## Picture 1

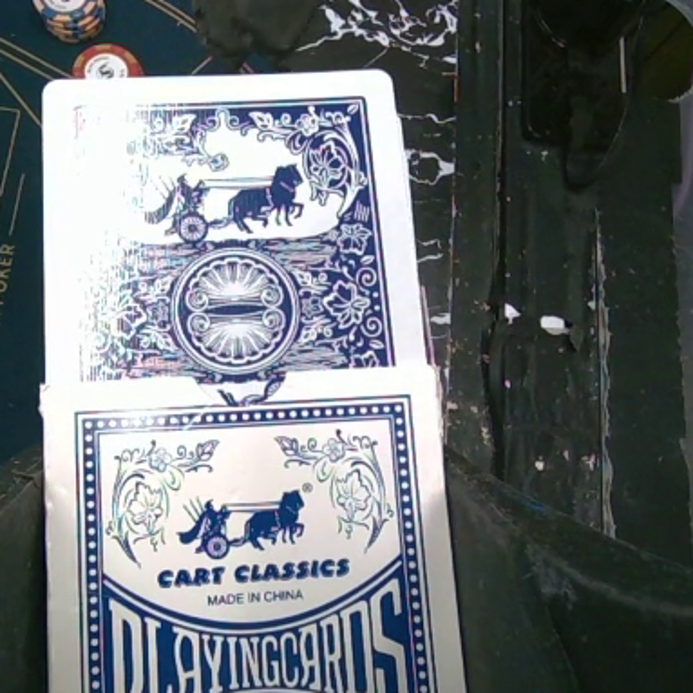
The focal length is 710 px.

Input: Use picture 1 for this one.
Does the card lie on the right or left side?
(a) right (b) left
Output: b
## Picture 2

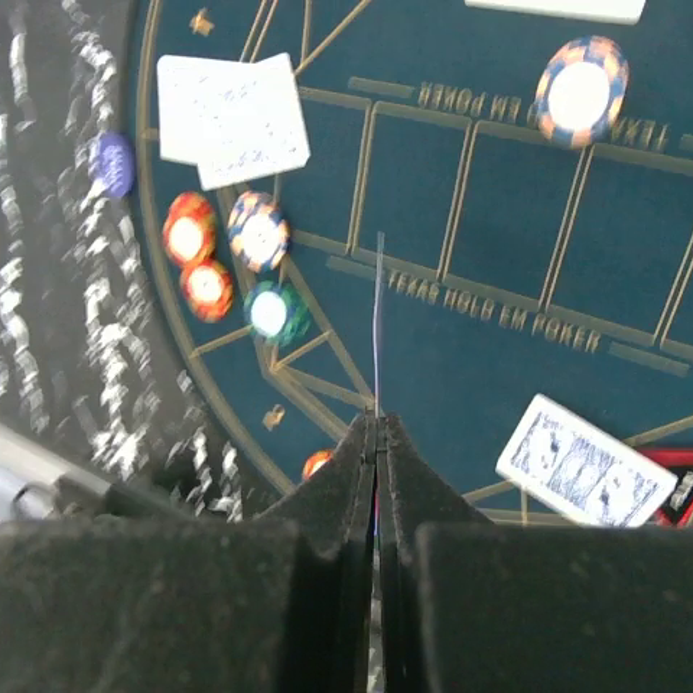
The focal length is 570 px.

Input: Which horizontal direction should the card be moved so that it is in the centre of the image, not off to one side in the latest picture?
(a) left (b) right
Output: a
